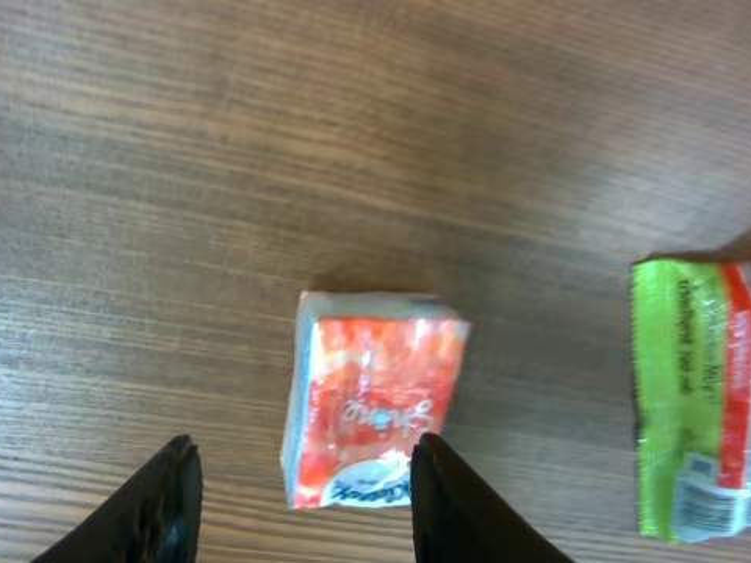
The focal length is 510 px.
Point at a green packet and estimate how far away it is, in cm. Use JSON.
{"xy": [720, 313], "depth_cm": 18.0}
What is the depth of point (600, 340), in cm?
20.0
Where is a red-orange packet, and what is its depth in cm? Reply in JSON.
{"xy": [379, 349], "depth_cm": 15.5}
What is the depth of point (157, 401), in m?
0.19
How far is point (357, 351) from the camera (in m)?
0.15
